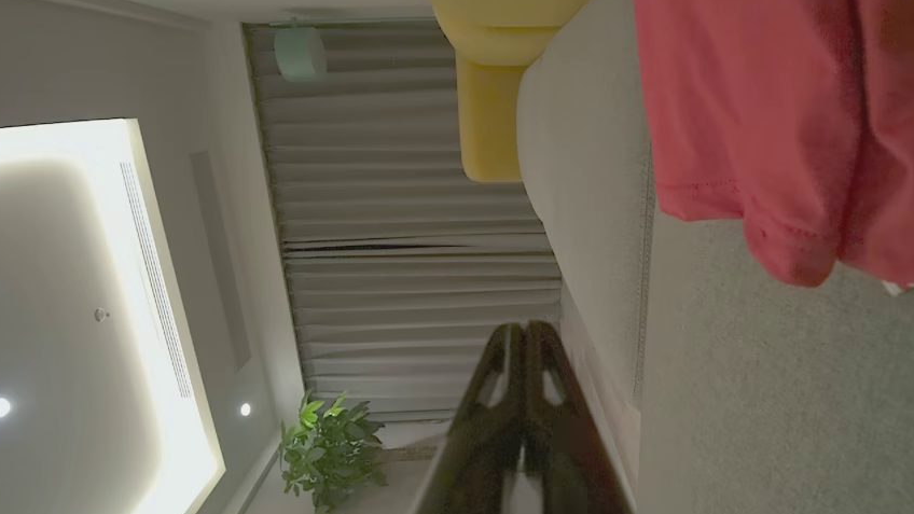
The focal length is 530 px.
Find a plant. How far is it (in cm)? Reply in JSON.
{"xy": [329, 444], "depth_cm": 336.3}
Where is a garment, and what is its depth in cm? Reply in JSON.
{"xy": [803, 10], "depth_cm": 12.5}
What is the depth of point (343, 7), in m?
2.824
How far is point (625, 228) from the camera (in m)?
0.596
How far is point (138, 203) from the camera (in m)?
2.795
